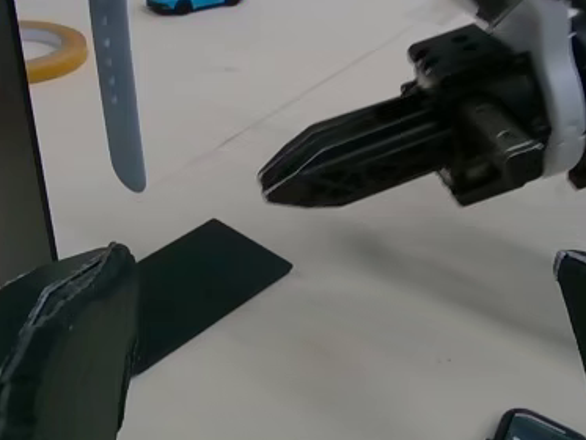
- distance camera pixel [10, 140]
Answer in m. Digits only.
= 0.156
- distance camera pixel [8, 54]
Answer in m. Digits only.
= 0.141
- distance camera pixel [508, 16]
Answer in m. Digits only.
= 0.210
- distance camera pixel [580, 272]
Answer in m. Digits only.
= 0.090
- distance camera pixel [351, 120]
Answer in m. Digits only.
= 0.243
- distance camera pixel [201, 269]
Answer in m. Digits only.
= 0.291
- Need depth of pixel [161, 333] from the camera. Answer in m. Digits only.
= 0.256
